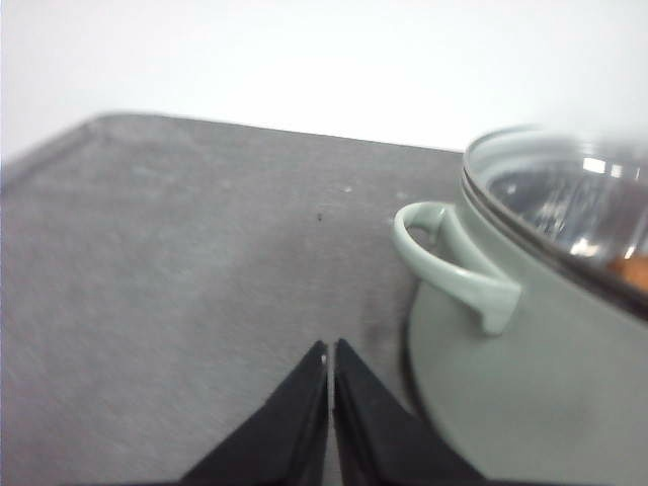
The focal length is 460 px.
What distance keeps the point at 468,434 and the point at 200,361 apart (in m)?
0.167

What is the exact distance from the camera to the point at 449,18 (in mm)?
653

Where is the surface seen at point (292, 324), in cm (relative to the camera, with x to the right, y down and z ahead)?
(-3.3, 6.0, 33.6)

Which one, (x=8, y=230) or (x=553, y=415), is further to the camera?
(x=8, y=230)

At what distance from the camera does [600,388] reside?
15.9 centimetres

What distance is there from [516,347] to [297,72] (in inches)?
23.83

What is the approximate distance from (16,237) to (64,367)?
172 mm

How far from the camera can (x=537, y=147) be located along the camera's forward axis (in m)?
0.307

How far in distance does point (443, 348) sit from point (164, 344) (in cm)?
18.2

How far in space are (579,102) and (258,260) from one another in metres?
0.586

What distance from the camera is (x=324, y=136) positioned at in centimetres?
74.2

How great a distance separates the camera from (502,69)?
0.687m

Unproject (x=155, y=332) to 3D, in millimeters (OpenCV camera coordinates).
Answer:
(-122, 61, 311)

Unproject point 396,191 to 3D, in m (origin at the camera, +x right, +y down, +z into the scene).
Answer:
(0.075, -0.064, 0.578)

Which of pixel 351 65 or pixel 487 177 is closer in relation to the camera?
pixel 487 177

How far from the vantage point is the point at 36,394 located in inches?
10.16

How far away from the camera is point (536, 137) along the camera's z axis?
0.308 meters

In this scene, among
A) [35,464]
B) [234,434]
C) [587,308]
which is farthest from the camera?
[35,464]

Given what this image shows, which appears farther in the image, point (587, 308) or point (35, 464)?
point (35, 464)

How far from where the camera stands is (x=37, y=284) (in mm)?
339

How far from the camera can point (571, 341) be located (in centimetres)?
16.5

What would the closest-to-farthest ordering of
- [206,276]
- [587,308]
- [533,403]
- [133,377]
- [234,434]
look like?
[234,434] < [587,308] < [533,403] < [133,377] < [206,276]

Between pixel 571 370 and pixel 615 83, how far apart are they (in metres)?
0.686
